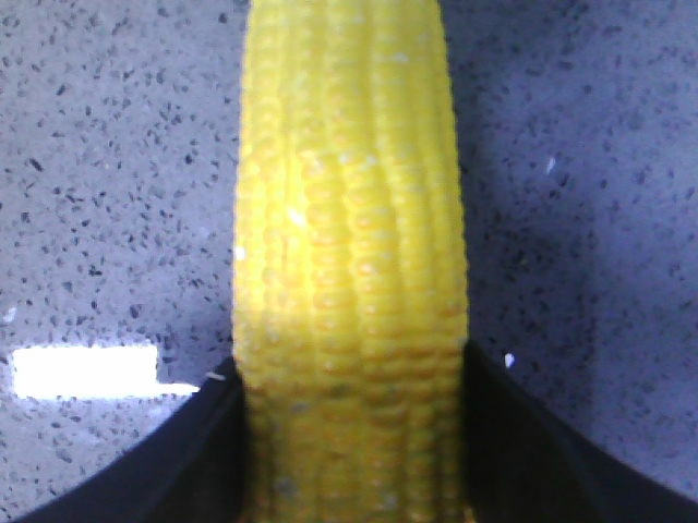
Q: Need depth of the spot at pixel (135, 269) from the camera.
A: 14 cm
Q: the spot at pixel (268, 335) vs the spot at pixel (94, 299), which is further away
A: the spot at pixel (94, 299)
Q: Depth reading at the spot at pixel (119, 483)?
A: 7 cm
Q: Estimate the distance from the camera to the spot at pixel (690, 31).
A: 14 cm
Q: Work out how far the spot at pixel (580, 292) is from the camera's viewpoint.
A: 14 cm
